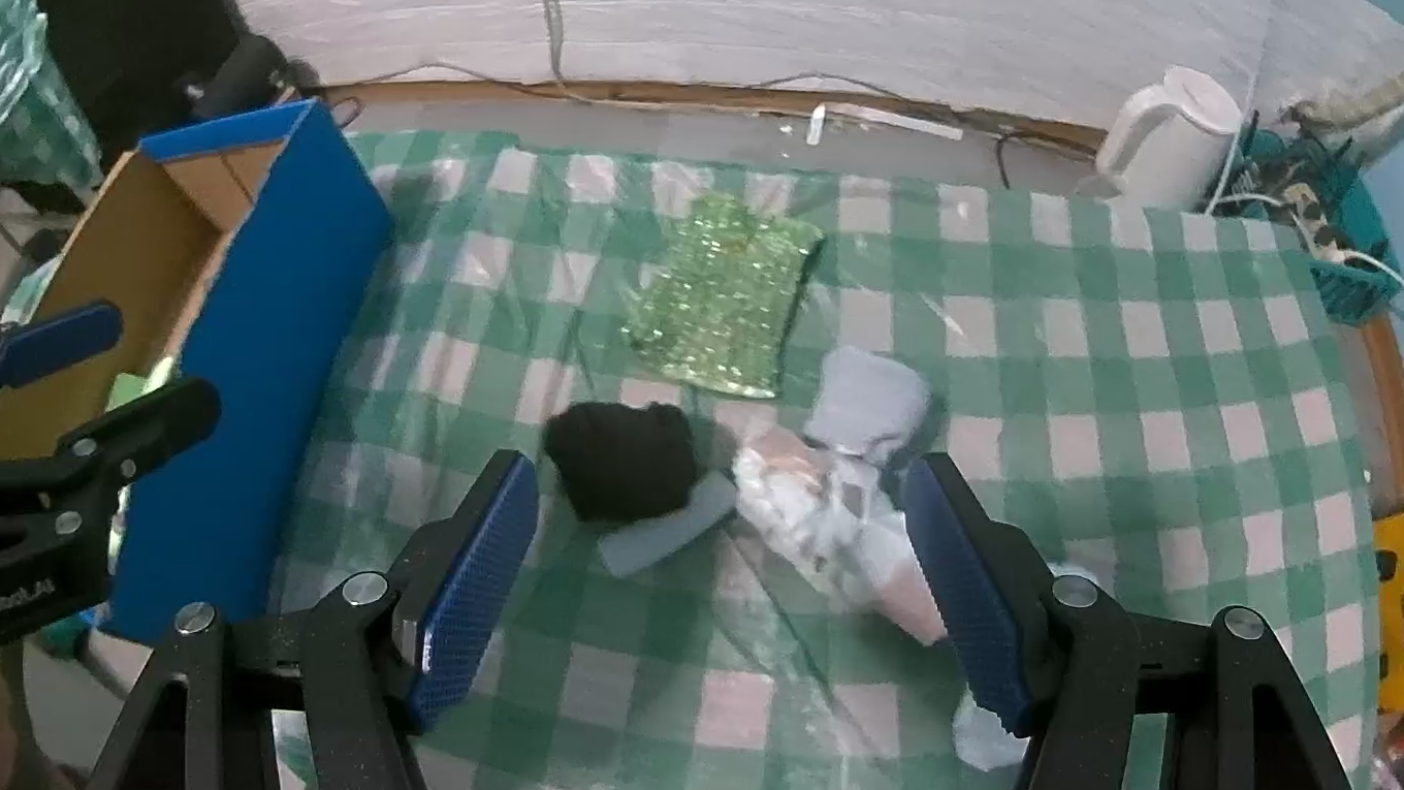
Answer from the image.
Please give distance of the white kettle at (x=1169, y=139) from the pale blue sock at (x=874, y=403).
63.9 cm
Which has the larger distance to the camera, the pale blue sock or the white kettle?
The white kettle
Verify: width of the pale blue sock > 3.2 cm? Yes or no?
Yes
Where along the depth axis is the blue-edged cardboard box, counting from the camera?
26.8 cm
Taking depth into account, what's the distance between the blue-grey sponge at (x=668, y=537) and the blue-edged cardboard box at (x=265, y=294)?
23.8 cm
Estimate how far from the lens the blue-grey sponge is.
27.5 cm
